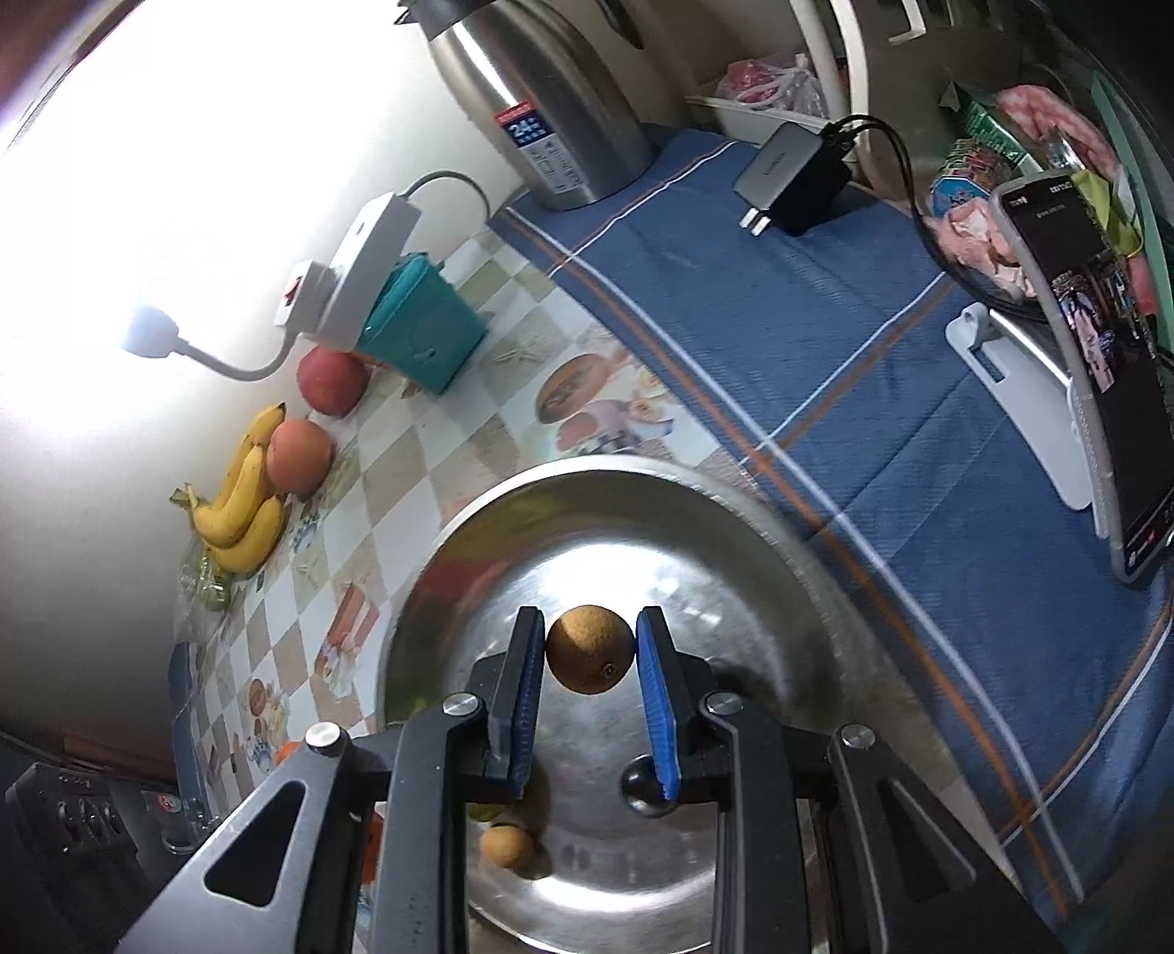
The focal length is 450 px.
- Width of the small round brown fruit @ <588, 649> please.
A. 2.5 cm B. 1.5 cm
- A
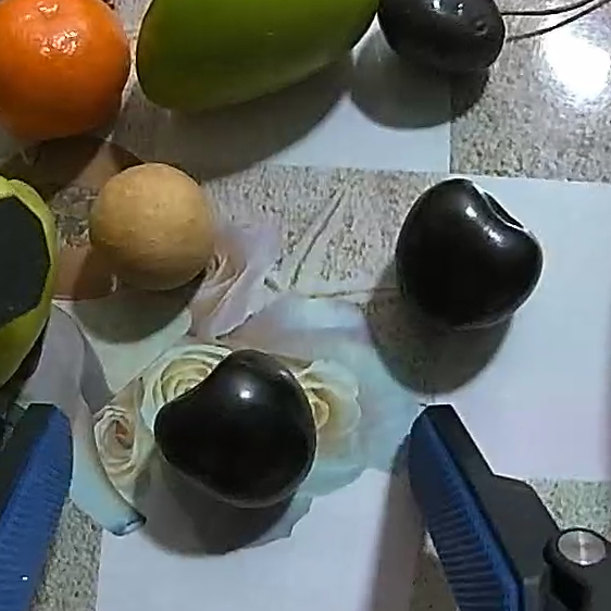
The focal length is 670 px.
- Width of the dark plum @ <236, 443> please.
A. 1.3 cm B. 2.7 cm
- B
